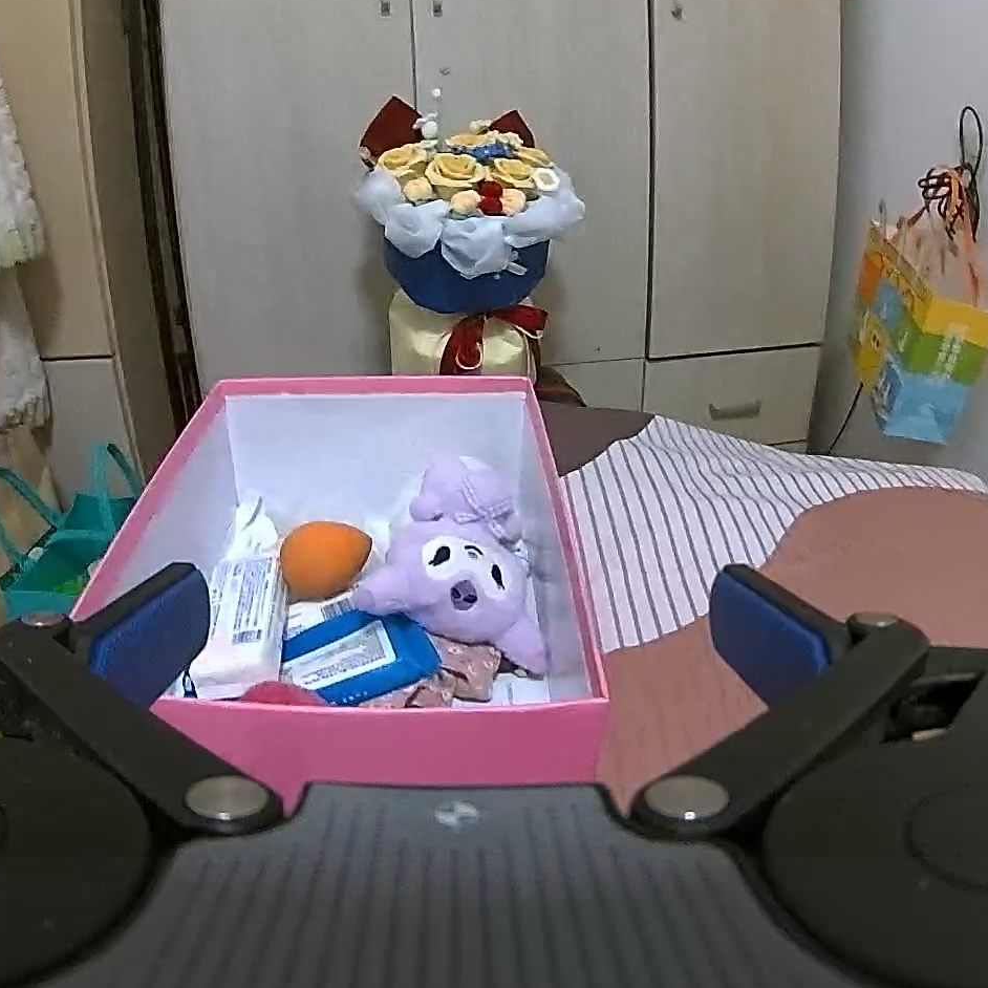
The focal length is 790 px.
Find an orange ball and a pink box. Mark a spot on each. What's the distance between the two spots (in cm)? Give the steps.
Orange ball: at (323, 557), depth: about 40.4 cm
Pink box: at (335, 448), depth: about 52.2 cm
Gap across the image: about 5.0 cm
Depth gap = 52.2 - 40.4 = 11.8 cm
Straight-line distance = sqrt(gap across the image^2 + depth gap^2) = sqrt(5.0^2 + 11.8^2) = 12.8 cm
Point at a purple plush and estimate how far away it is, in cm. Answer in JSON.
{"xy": [451, 572], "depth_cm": 38.9}
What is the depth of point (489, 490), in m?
0.429
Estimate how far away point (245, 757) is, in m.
0.250
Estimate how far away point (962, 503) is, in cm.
54.5
